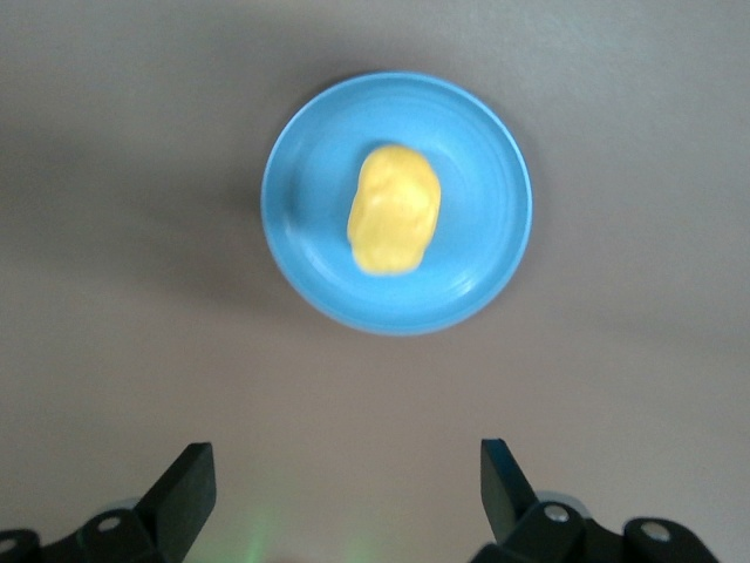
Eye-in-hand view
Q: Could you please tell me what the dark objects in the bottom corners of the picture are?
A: Black gripper fingers
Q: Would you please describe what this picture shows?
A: A smooth yellow lump sits on a round blue plate on a plain greyish surface, with two black gripper fingers at the bottom of the view.
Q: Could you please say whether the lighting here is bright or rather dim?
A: Rather dim, with soft shadows
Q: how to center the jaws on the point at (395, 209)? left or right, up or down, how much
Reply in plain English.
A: Roughly 0.9 inches to the right and 3.6 inches up.
